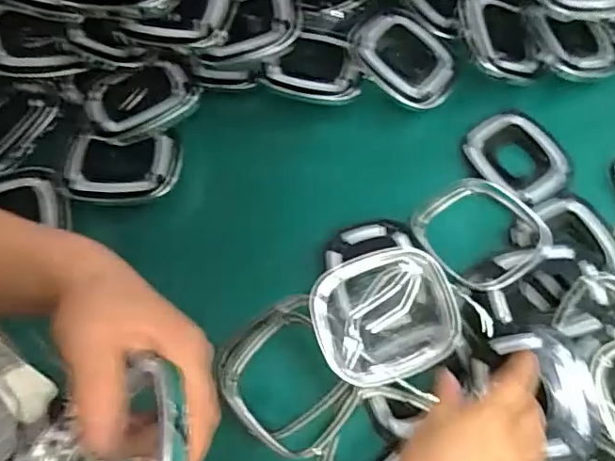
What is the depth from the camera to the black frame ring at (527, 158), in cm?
58.3
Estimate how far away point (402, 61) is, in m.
0.60
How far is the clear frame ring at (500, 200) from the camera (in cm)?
54.0
